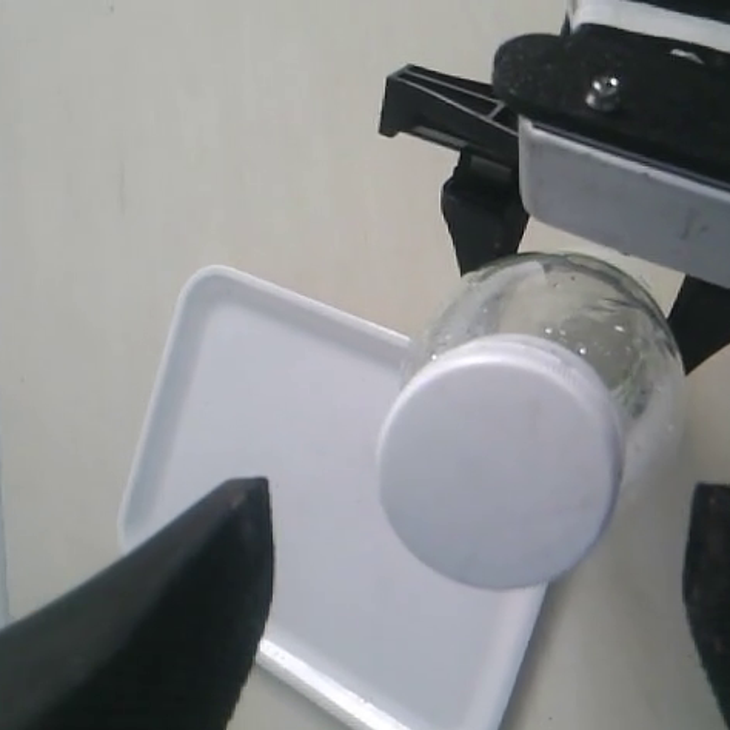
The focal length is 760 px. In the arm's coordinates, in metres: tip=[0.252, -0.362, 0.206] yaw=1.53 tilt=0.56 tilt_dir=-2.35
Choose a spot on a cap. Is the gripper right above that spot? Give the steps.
Cap: pixel (501, 459)
Where the gripper would land: (494, 534)
Error right in the image ≈ 0.002 m
Error up in the image ≈ 0.012 m
Image right, in the arm's axes = (cos(yaw), sin(yaw)) = (cos(1.53), sin(1.53)) = (0.041, 0.999)
Image up, in the arm's axes = (-sin(yaw), cos(yaw)) = (-0.999, 0.041)
Move = error right · image right + error up · image up = 0.002 · (0.041, 0.999) + 0.012 · (-0.999, 0.041) = (-0.012, 0.002) m
New position = tip + move = (0.252, -0.362) + (-0.012, 0.002) = (0.240, -0.360) m
Length of the move = √((-0.012)² + 0.002²) = 0.012 m
Lined up (within 0.02 m)? 0.012 < 0.02, so yes
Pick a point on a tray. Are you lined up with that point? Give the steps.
Tray: pixel (253, 433)
Where the gripper would land: (494, 534)
Error right in the image ≈ -0.244 m
Error up in the image ≈ -0.021 m, ignoring height (the point only appears above the landing spot because of the viewpoint)
Image right, in the arm's axes = (cos(yaw), sin(yaw)) = (cos(1.53), sin(1.53)) = (0.041, 0.999)
Image up, in the arm's axes = (-sin(yaw), cos(yaw)) = (-0.999, 0.041)
Move = error right · image right + error up · image up = -0.244 · (0.041, 0.999) + (-0.021) · (-0.999, 0.041) = (0.011, -0.245) m
New position = tip + move = (0.252, -0.362) + (0.011, -0.245) = (0.263, -0.607) m
Length of the move = √(0.011² + (-0.245)²) = 0.245 m
Lined up (within 0.02 m)? 0.245 ≥ 0.02, so no
